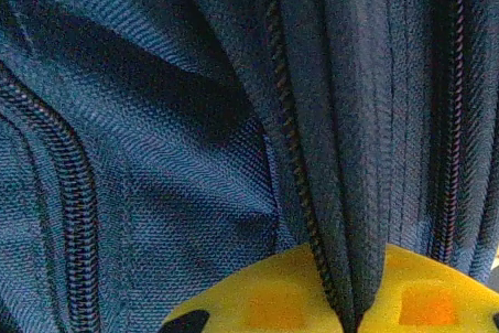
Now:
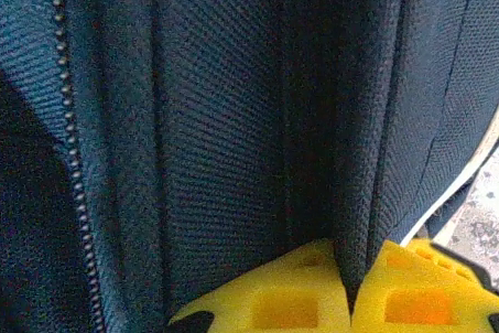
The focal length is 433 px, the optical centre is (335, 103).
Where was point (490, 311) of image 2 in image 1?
on the gripper
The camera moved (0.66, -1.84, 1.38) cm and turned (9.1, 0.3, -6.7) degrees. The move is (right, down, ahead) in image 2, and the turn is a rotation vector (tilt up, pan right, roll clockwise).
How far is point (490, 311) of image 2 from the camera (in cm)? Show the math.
In image 1: it moves with the camera, so can't triangulate
Depth by eye ≈ 6.3 cm
